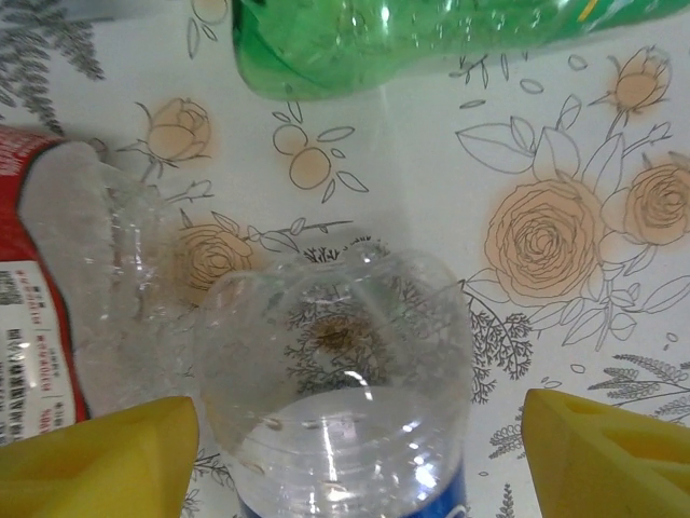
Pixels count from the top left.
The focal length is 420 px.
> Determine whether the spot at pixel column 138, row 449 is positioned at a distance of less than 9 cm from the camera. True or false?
True
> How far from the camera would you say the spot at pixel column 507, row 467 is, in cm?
14.7 cm
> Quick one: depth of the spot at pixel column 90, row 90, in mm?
117 mm
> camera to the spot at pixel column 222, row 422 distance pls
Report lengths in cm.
13.2 cm
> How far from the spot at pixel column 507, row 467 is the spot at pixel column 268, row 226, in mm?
117 mm
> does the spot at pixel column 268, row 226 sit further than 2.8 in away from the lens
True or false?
True
